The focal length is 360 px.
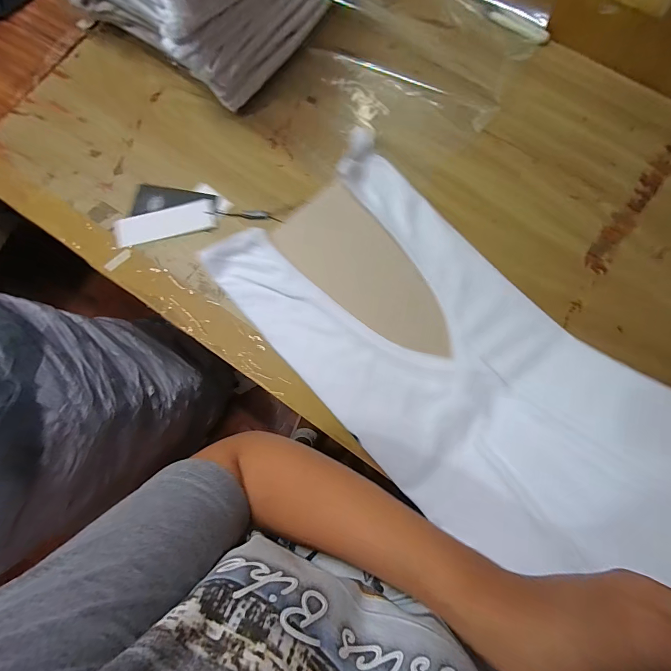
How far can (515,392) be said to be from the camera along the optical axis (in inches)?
14.92

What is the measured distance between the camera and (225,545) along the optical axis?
217 mm

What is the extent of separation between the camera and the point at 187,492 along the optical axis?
0.220 meters

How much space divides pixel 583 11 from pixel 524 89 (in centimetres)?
11.1

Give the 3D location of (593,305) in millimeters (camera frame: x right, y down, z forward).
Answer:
(305, -35, 423)

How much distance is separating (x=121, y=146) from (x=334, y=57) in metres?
0.315

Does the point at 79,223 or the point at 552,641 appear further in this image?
the point at 79,223

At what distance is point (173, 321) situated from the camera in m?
0.422

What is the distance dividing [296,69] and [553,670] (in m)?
0.627

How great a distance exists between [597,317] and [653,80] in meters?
0.333

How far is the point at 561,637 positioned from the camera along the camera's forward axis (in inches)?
6.01

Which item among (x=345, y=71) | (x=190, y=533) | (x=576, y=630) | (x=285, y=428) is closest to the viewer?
(x=576, y=630)

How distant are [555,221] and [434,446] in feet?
1.033

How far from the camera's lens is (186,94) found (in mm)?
497

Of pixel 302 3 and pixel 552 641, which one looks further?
pixel 302 3

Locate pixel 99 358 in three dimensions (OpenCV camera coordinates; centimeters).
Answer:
(-49.3, 4.9, 73.7)

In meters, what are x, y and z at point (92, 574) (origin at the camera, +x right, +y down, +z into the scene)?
(-0.113, 0.111, 0.164)

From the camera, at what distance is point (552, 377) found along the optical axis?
37.6cm

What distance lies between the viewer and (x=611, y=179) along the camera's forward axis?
454 millimetres

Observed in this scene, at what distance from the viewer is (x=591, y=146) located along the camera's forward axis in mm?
464

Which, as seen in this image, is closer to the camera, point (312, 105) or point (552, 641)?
point (552, 641)

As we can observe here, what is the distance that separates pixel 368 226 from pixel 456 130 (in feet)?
0.621

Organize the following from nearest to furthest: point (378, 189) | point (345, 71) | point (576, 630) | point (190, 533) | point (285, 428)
1. point (576, 630)
2. point (190, 533)
3. point (378, 189)
4. point (345, 71)
5. point (285, 428)
